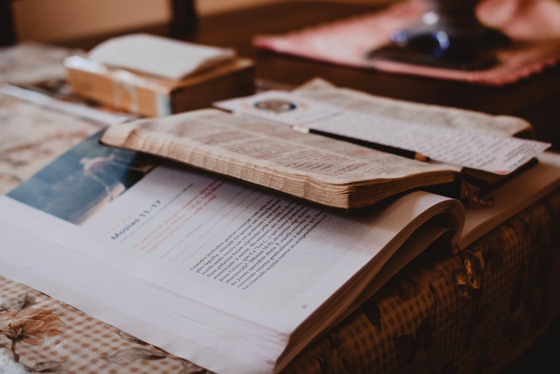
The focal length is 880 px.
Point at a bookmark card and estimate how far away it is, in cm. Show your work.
Position in the image: (391, 133)
Endpoints: (217, 102), (545, 149)
Apparent size = √((545 - 217)² + (149 - 102)²) = 331 px
Physical size ≈ 18.7 cm
Distance = focal length · physical size / apparent size = 880 · 18.7 / 331 = 49.7 cm
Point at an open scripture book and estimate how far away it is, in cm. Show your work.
Position in the image: (340, 157)
Endpoints: (104, 133), (541, 150)
Apparent size = √((541 - 104)² + (150 - 133)²) = 437 px
Physical size ≈ 22.5 cm
Distance = focal length · physical size / apparent size = 880 · 22.5 / 437 = 45.3 cm
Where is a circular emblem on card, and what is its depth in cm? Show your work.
Position in the image: (276, 105)
Endpoints: (253, 104), (296, 106)
Apparent size = √((296 - 253)² + (106 - 104)²) = 43 px
Physical size ≈ 2.7 cm
Distance = focal length · physical size / apparent size = 880 · 2.7 / 43 = 55.3 cm
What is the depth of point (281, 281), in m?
0.37
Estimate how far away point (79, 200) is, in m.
0.44
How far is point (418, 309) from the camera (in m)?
0.39
